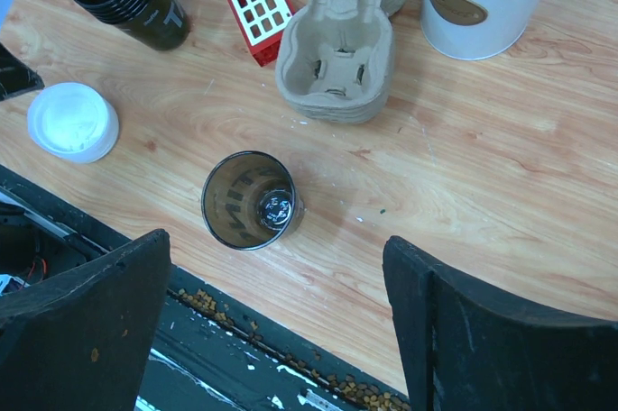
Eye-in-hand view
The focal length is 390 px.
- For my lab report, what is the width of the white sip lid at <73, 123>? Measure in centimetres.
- about 10.6 centimetres
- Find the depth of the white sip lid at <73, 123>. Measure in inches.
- about 18.6 inches
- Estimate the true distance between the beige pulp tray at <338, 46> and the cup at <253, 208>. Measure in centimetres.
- about 19.1 centimetres
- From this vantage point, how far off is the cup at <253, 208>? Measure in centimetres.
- about 42.5 centimetres
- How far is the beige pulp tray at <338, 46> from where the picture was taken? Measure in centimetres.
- about 39.2 centimetres
